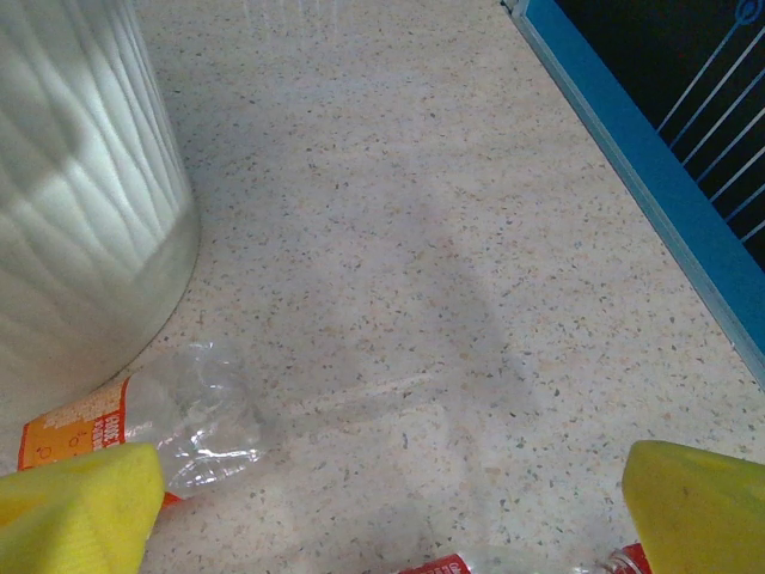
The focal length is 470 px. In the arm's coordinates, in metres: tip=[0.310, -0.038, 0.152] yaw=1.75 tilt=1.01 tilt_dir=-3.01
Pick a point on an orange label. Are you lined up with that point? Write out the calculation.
Orange label: at (89, 425)
Going straight down, the gripper lands at: (370, 528)
Offset right in the picture ≈ -0.109 m
Offset up in the picture ≈ 0.030 m
Picture right, in the arm's axes = (cos(yaw), sin(yaw)) = (cos(1.75), sin(1.75)) = (-0.178, 0.984)
Picture up, in the arm's axes = (-sin(yaw), cos(yaw)) = (-0.984, -0.178)
Move = offset right * picture right + offset up * picture up = -0.109 * (-0.178, 0.984) + 0.030 * (-0.984, -0.178) = (-0.010, -0.113) m
Goal = tip + move = (0.310, -0.038) + (-0.010, -0.113) = (0.300, -0.151) m
Distance to move = sqrt((-0.010)^2 + (-0.113)^2) = 0.113 m
Lined up (within 0.02 m)? 0.113 >= 0.02, so no
